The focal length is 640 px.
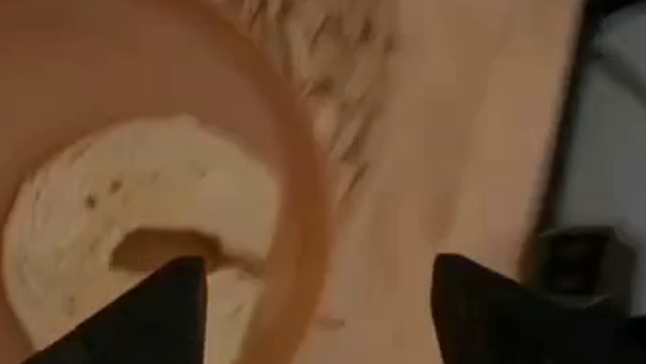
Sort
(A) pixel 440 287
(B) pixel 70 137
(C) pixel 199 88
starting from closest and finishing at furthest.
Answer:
1. (A) pixel 440 287
2. (B) pixel 70 137
3. (C) pixel 199 88

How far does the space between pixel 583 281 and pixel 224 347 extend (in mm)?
196

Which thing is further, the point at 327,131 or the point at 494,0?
the point at 494,0

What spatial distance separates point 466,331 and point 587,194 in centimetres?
34.9

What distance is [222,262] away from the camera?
24.4 centimetres

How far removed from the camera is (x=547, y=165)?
400mm

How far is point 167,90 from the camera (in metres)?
0.256

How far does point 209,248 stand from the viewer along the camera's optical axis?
241 mm

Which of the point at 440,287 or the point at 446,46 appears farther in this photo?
the point at 446,46

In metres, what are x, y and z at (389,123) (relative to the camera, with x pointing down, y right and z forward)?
(-0.030, 0.033, 0.334)

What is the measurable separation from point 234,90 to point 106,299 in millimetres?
104

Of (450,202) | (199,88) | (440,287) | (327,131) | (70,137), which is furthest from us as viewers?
(450,202)

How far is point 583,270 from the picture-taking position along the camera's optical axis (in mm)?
339

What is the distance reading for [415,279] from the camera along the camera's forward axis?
1.083 ft

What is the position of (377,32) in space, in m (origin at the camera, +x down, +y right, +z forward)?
(-0.076, 0.027, 0.330)

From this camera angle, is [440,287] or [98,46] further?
[98,46]

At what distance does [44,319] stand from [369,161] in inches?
6.92

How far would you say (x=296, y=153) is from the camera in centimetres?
27.1

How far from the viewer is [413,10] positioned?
0.359m

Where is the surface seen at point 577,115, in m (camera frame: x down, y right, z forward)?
(-0.043, 0.161, 0.423)

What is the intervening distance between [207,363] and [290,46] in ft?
0.490

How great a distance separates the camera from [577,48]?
17.16 inches
